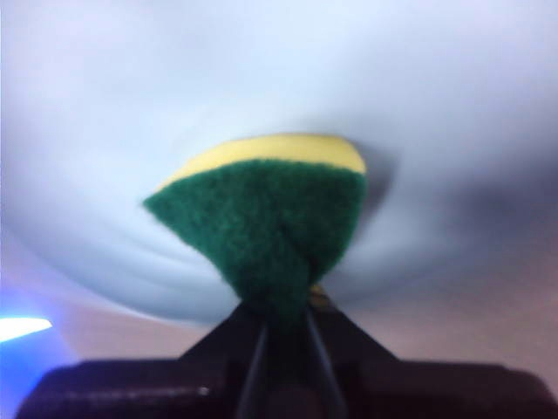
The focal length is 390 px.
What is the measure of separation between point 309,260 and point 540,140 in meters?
0.108

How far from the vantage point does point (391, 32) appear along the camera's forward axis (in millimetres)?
132

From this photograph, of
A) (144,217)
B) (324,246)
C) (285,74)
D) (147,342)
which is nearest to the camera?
(324,246)

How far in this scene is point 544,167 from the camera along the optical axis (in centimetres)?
16.3

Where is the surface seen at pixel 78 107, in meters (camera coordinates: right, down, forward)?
(-0.081, -0.039, 0.155)

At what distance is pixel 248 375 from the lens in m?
0.074

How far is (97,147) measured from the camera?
16.4 centimetres

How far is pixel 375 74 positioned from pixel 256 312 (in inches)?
3.66

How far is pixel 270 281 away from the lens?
0.347 ft

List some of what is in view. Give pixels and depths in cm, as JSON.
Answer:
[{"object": "cloth", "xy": [271, 219], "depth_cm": 11.6}]

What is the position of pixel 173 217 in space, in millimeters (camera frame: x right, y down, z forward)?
(-37, 3, 130)

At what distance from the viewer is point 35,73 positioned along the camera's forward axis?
146mm

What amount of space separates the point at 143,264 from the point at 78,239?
0.033 metres

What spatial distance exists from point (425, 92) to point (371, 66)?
23mm

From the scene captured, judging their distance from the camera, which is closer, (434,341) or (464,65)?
(464,65)

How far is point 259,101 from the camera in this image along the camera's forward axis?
0.148 metres

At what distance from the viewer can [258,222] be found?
113 mm
